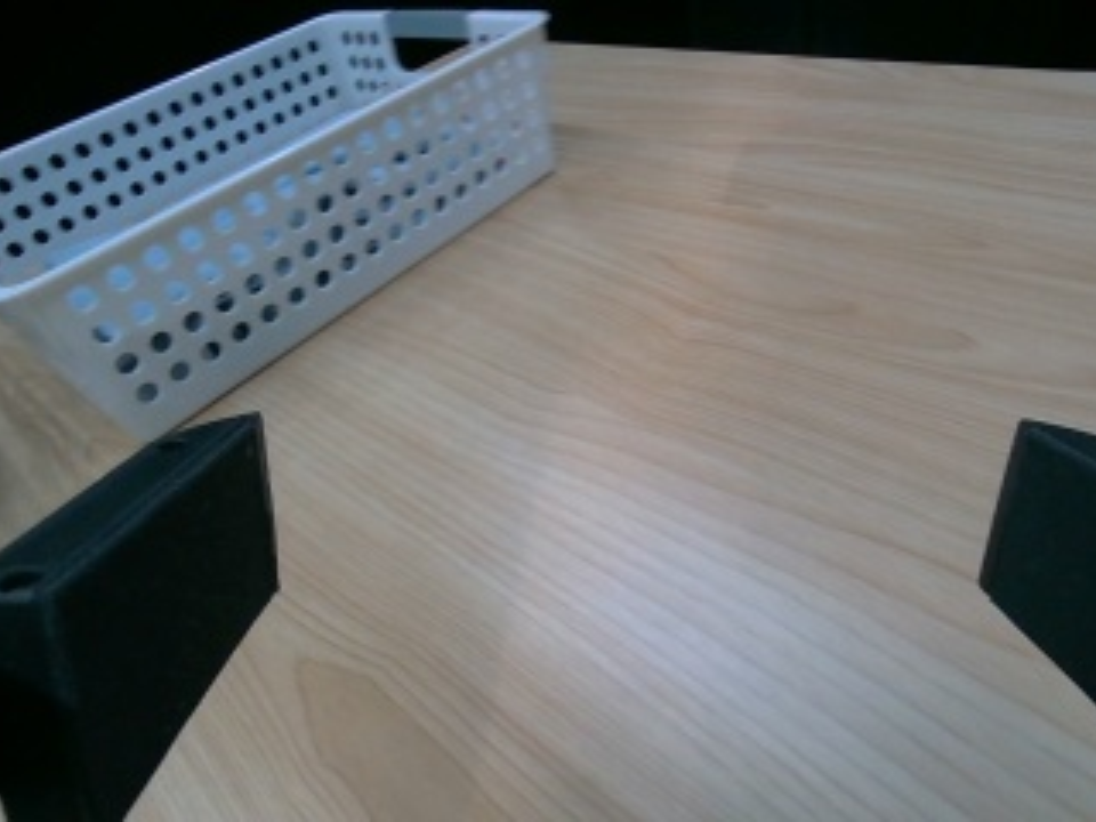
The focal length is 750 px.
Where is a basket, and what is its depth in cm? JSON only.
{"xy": [251, 190], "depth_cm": 30.1}
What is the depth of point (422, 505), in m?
0.253
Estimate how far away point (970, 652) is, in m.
0.179
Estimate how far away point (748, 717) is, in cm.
17.7
